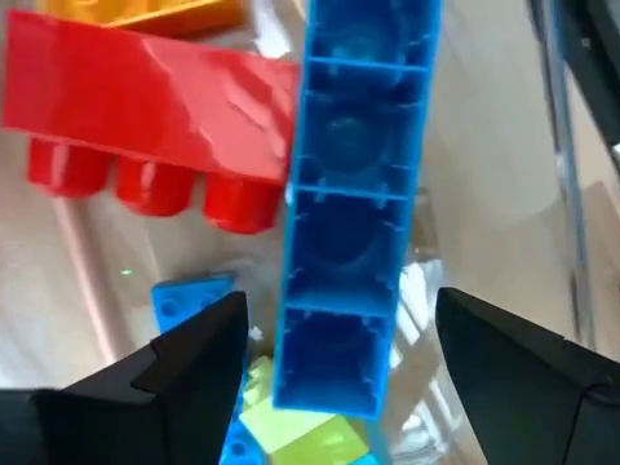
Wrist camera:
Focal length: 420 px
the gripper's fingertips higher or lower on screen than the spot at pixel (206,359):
Higher
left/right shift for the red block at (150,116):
Left 6 centimeters
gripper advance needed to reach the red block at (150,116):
4 centimeters
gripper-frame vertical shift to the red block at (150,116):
Up 5 centimeters
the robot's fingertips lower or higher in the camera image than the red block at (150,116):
Lower
